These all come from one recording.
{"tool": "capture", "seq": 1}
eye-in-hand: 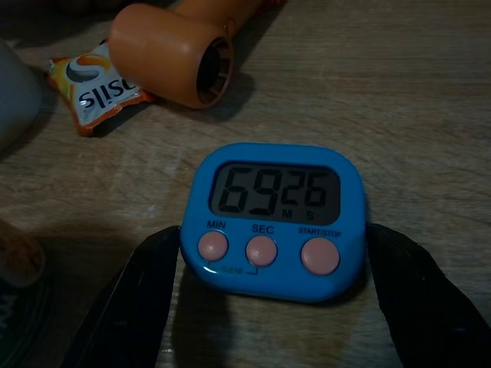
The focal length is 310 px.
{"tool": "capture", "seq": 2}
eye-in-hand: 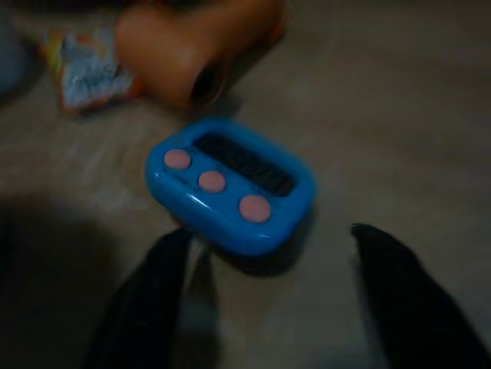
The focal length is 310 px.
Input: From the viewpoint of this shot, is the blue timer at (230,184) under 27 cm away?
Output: yes
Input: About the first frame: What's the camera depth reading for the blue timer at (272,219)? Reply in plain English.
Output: Measured from the camera, the blue timer at (272,219) is 11.0 cm away.
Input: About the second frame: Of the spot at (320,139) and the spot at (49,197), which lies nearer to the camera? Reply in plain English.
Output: Looking at the spot at (320,139) and the spot at (49,197), what sits nearer the lens is the spot at (49,197).
